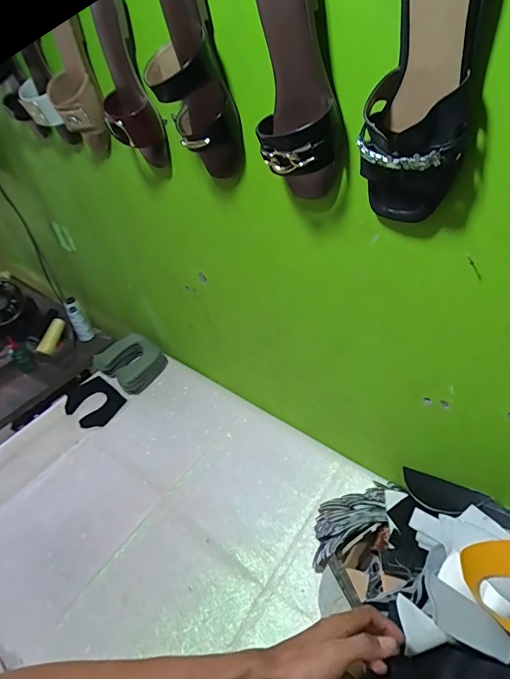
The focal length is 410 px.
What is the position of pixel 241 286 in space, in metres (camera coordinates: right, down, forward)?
(-0.026, -0.104, 0.784)

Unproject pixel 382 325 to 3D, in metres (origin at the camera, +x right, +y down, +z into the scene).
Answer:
(0.177, -0.021, 0.556)

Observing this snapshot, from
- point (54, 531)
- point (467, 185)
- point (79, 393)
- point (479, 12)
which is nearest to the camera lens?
point (479, 12)

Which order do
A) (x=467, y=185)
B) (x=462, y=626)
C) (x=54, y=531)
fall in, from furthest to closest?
(x=54, y=531) → (x=462, y=626) → (x=467, y=185)

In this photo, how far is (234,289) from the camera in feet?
2.61

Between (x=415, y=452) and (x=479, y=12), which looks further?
(x=415, y=452)

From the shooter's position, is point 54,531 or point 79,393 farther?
point 79,393

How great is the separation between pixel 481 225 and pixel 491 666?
1.606 feet

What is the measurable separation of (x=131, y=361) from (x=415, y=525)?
76.6cm

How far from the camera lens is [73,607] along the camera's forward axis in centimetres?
72.2

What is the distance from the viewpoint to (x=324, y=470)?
2.742 feet

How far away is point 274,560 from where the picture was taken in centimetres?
72.7

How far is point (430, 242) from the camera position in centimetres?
43.4

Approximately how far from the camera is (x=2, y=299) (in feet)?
3.75

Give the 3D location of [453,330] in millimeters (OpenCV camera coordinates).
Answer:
(247, -13, 496)

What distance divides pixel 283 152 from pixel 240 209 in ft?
0.69

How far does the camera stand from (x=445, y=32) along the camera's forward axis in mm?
283

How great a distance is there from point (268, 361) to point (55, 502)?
513mm

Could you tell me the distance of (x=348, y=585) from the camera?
58.0 cm

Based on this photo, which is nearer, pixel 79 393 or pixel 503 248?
pixel 503 248

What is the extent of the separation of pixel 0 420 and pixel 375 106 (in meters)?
1.11

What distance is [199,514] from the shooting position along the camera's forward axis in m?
0.80

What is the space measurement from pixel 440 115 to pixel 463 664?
23.51 inches
